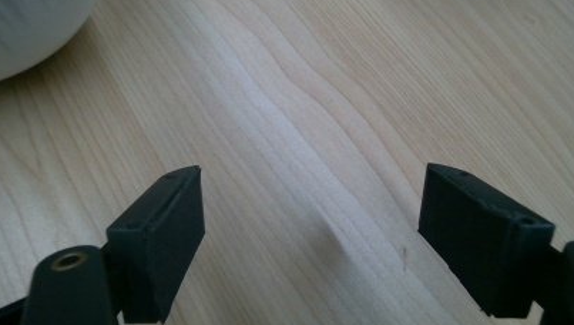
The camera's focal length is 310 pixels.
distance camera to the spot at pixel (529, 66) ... 20cm.
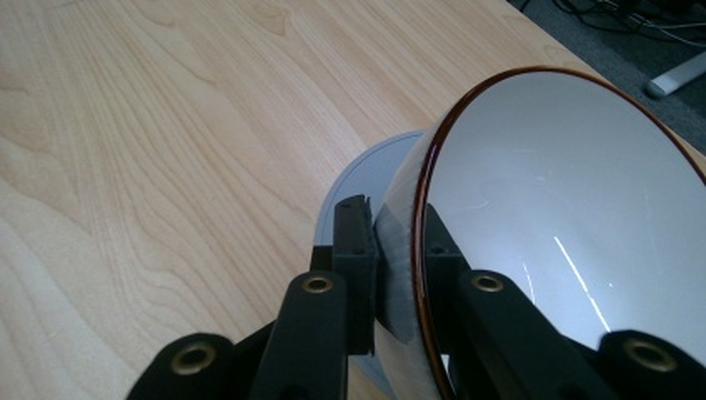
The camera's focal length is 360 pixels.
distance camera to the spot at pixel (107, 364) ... 15cm.
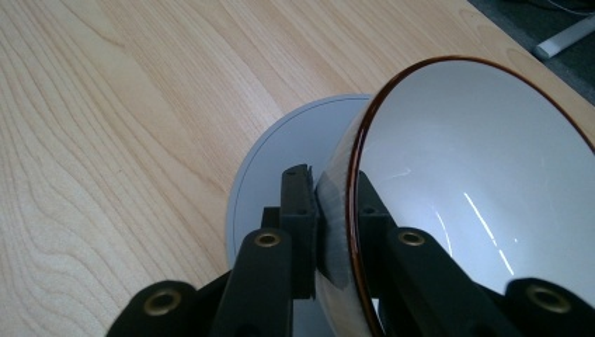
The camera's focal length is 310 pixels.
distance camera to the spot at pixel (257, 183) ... 16cm.
